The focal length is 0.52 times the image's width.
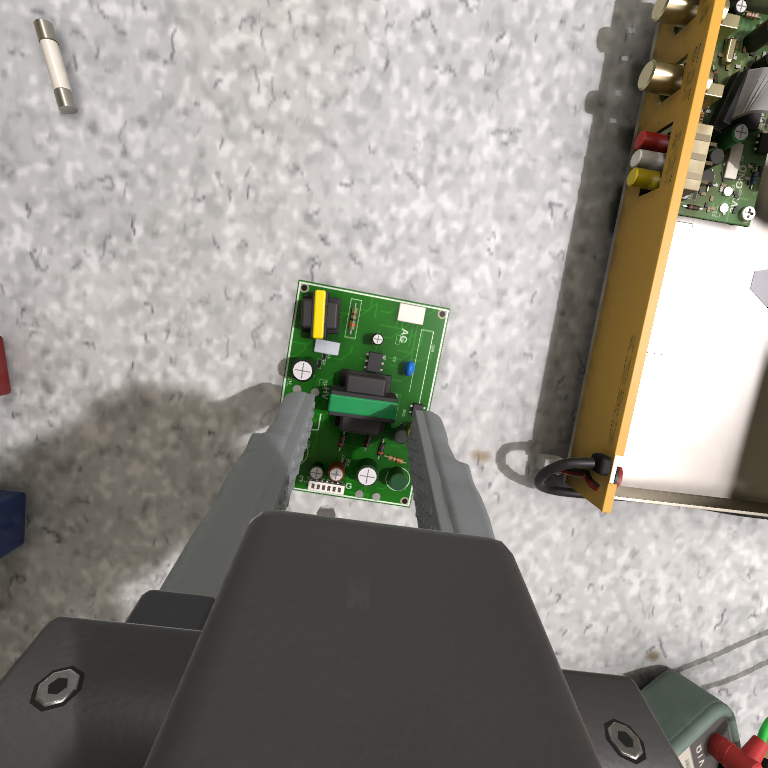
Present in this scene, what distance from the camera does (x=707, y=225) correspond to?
19.1 cm

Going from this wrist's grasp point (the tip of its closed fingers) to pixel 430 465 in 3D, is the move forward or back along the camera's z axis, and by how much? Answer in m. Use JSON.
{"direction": "back", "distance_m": 0.040}

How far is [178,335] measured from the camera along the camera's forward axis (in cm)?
18.9

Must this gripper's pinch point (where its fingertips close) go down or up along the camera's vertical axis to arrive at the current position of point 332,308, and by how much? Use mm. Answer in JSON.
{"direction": "up", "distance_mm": 47}

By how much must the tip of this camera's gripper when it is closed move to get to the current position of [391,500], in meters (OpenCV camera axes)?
(0.012, 0.042, 0.036)

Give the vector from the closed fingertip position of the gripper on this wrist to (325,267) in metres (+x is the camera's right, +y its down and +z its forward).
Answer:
(-0.018, -0.067, 0.021)

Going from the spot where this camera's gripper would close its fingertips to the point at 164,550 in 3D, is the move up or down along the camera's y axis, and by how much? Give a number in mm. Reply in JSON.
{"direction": "down", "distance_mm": 66}

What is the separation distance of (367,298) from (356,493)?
0.303 feet

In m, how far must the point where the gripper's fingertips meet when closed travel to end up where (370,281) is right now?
0.065

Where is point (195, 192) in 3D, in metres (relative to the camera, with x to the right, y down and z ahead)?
(-0.081, -0.083, 0.181)

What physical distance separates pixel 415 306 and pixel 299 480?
0.323ft

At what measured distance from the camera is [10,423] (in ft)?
0.624

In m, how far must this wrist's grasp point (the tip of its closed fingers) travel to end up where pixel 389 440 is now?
0.036

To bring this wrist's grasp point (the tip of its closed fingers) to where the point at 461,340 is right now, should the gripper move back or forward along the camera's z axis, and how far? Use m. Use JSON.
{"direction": "forward", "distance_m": 0.029}

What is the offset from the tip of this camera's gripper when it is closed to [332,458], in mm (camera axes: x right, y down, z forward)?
(-16, 21, 32)

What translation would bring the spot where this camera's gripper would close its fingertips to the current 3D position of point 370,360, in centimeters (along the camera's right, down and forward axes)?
(0.3, -2.5, 2.3)

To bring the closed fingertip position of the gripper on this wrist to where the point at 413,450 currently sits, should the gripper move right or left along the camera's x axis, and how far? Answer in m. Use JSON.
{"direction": "right", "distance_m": 0.019}

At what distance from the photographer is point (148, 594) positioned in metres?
0.068

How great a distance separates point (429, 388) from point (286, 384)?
0.067 metres

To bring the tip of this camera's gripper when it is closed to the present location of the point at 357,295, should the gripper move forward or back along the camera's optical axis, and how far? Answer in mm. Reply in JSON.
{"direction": "forward", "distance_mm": 22}
